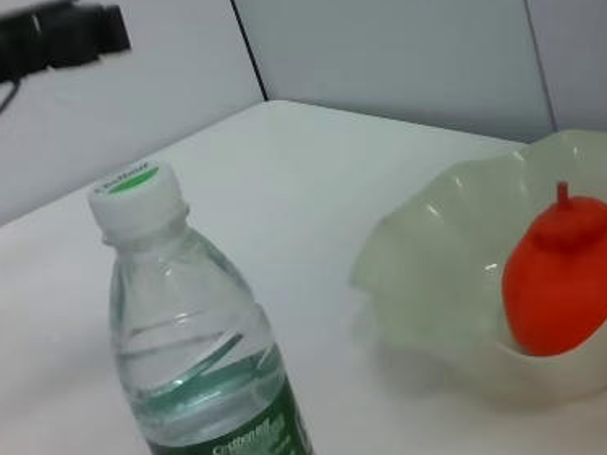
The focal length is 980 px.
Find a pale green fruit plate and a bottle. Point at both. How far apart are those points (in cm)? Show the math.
Pale green fruit plate: pixel (429, 264), depth ≈ 54.7 cm
Bottle: pixel (219, 395), depth ≈ 36.0 cm
Difference in the image plane ≈ 9.5 cm
Depth difference = 54.7 - 36.0 = 18.7 cm
Straight-line distance = sqrt(difference in the image plane^2 + depth difference^2) = sqrt(9.5^2 + 18.7^2) = 21.0 cm
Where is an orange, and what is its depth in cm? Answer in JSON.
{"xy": [591, 271], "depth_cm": 45.4}
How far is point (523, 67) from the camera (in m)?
0.745
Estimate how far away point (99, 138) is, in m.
0.962
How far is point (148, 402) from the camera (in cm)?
36.0
